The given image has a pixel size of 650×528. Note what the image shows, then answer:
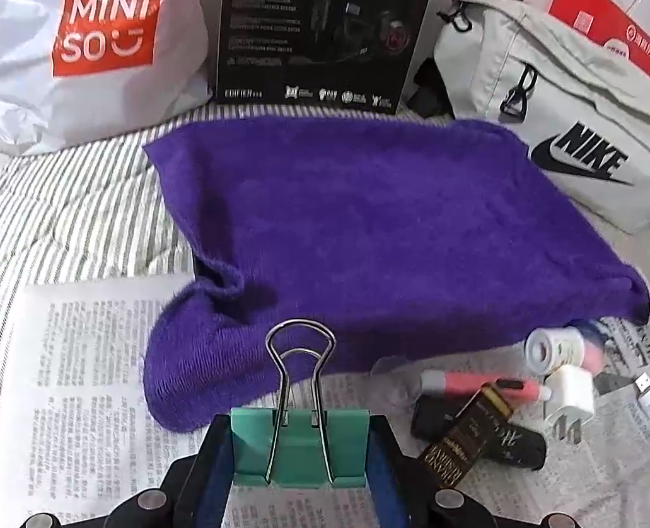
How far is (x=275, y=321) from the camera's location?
202mm

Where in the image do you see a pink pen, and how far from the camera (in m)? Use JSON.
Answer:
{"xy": [459, 382], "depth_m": 0.184}

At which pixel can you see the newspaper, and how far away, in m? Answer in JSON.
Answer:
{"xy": [104, 394], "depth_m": 0.158}

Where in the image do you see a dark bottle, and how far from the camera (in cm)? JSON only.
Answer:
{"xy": [521, 447], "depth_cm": 16.6}

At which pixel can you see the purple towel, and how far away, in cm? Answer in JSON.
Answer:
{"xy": [369, 243], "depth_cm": 26.0}

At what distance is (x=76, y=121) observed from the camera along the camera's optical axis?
0.927ft

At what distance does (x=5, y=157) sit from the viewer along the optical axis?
0.994 feet

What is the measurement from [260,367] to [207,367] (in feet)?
0.078

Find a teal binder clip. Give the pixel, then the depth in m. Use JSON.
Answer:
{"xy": [299, 448], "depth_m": 0.103}

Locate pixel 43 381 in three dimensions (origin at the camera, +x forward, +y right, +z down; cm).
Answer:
(15.3, -14.4, 5.4)

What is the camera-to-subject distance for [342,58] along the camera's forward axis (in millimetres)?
380

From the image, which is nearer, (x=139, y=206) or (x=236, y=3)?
(x=139, y=206)

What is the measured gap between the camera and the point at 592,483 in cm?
16.2

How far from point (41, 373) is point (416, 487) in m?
0.187

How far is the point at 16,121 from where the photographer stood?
26.0cm

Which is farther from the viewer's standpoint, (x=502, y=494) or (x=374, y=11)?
(x=374, y=11)

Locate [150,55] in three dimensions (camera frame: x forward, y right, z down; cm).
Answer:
(26.6, -13.8, -18.0)

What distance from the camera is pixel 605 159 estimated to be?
35.3cm

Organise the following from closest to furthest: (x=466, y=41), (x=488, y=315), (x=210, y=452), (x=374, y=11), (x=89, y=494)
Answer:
(x=210, y=452) < (x=89, y=494) < (x=488, y=315) < (x=374, y=11) < (x=466, y=41)

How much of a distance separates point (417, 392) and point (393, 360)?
22 mm

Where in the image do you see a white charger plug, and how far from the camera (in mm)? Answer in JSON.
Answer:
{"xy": [567, 397], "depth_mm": 179}

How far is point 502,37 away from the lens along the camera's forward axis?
1.108 ft

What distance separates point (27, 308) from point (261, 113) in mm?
302
